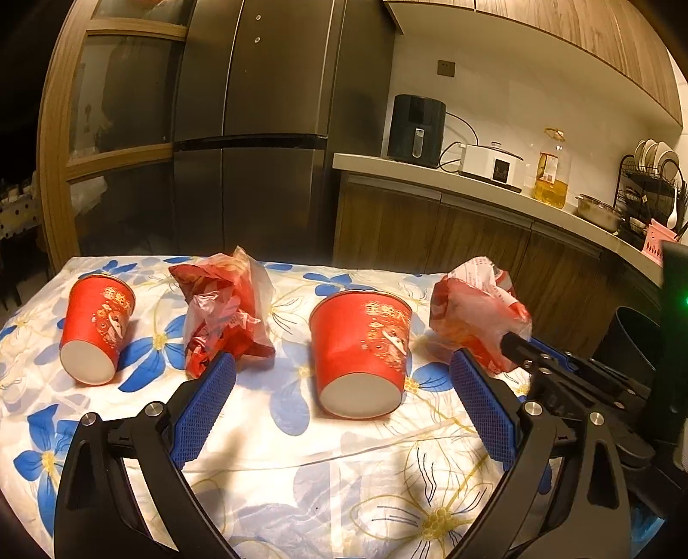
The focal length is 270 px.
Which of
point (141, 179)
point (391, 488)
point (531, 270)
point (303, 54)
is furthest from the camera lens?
point (141, 179)

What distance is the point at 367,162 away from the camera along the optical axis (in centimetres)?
72.6

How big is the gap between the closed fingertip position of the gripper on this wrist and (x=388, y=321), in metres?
0.060

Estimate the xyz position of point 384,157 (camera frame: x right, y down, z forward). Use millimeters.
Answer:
(203, -603, 1180)

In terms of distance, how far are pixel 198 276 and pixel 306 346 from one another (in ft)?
0.353

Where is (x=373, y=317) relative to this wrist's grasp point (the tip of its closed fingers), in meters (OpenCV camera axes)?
(0.022, -0.010, 0.052)

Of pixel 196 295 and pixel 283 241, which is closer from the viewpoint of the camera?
pixel 196 295

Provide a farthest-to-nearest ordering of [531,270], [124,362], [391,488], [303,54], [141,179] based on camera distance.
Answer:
[141,179] > [531,270] > [303,54] > [124,362] > [391,488]

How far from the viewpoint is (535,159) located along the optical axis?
915 mm

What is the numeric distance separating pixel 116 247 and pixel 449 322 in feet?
4.082

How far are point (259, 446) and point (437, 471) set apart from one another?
4.41 inches

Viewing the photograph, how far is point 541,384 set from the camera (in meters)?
0.089

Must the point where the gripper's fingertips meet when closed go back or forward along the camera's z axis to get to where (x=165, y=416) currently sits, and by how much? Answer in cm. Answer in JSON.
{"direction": "back", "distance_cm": 6.9}

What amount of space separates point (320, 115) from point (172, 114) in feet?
2.457

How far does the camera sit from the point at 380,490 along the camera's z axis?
117mm

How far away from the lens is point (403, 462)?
0.134 metres

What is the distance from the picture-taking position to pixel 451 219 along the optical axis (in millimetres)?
716

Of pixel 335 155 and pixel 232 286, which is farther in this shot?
pixel 335 155

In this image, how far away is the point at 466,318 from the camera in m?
0.195

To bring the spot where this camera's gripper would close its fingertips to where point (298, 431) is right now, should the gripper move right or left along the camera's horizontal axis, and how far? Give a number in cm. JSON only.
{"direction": "left", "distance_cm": 2.8}

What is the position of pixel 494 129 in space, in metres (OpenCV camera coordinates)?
(0.714, -0.714, 0.944)

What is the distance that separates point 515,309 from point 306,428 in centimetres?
17.2

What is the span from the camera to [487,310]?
7.17 inches

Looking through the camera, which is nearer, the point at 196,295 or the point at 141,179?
the point at 196,295

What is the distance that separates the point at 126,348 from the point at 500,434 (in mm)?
267

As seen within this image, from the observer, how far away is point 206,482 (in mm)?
104

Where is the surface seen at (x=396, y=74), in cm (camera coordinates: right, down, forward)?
(26.7, -102.6, 100.1)
